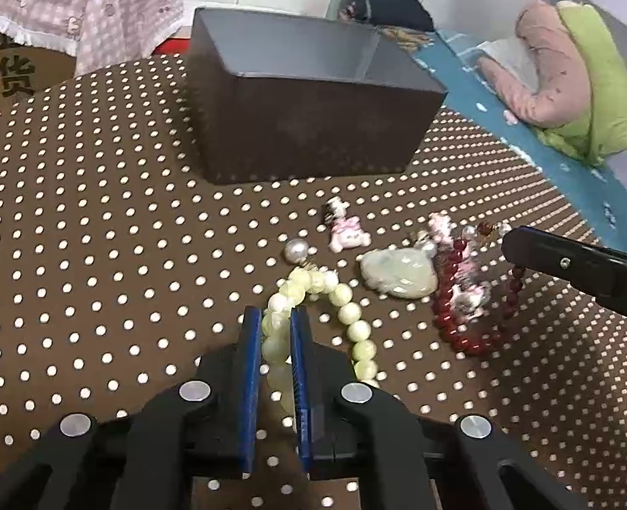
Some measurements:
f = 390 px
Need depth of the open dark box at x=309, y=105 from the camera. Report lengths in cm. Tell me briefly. Roughly 18.4 centimetres from the viewpoint.
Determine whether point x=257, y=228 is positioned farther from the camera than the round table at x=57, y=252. Yes.
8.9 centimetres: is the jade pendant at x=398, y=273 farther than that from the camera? Yes.
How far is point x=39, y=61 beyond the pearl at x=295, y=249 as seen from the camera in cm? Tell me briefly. I'd say 40.5 centimetres.
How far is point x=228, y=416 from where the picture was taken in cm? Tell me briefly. About 7.8 centimetres.
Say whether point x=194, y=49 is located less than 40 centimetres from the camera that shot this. Yes.
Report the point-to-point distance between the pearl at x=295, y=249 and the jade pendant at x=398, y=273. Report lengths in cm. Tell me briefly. About 5.4 centimetres.
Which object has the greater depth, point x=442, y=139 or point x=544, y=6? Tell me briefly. Point x=544, y=6 is further away.
